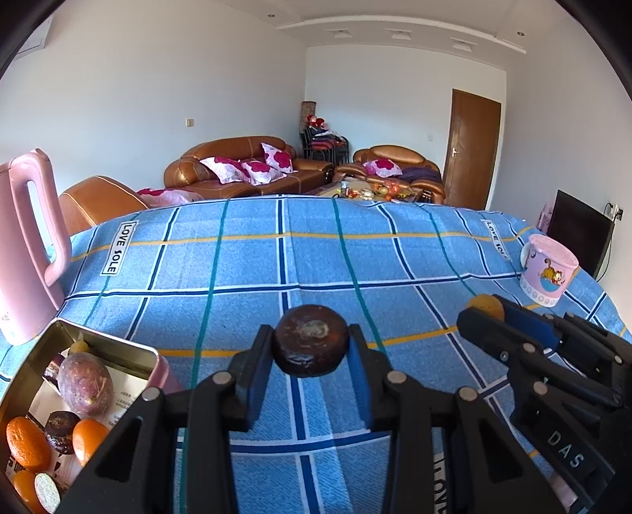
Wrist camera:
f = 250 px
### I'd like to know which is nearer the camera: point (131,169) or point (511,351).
point (511,351)

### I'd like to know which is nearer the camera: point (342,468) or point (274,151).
point (342,468)

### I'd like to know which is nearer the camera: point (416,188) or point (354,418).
point (354,418)

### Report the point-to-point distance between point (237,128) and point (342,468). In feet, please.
about 11.0ft

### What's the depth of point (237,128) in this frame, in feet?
about 9.0ft

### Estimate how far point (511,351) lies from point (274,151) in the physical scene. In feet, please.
about 10.4ft

